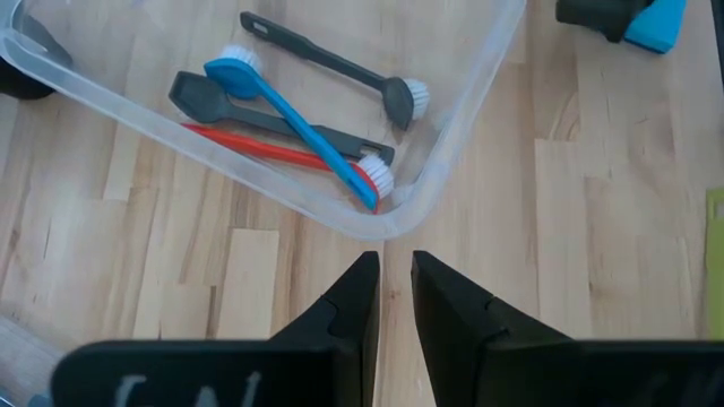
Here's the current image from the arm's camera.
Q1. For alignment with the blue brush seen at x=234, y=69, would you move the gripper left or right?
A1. left

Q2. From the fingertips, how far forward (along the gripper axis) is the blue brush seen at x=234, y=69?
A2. approx. 9.3 inches

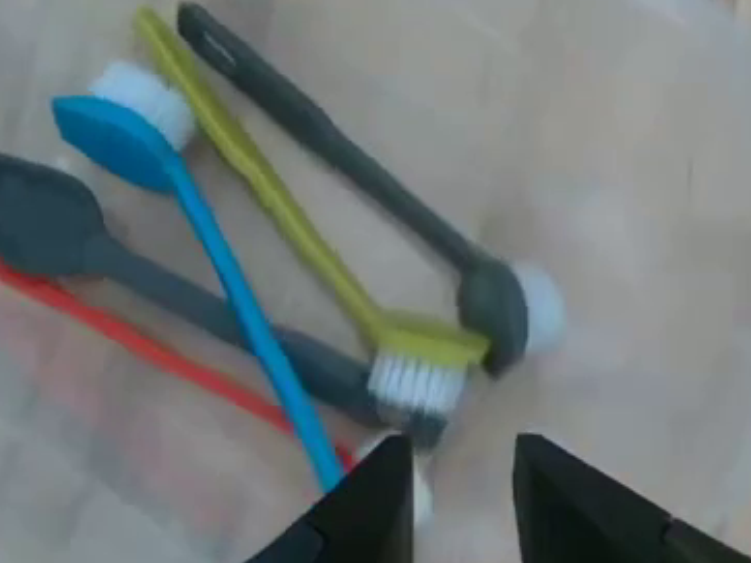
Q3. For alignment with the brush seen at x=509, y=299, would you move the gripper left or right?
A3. right

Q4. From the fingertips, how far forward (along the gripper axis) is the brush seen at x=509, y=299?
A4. approx. 6.2 inches

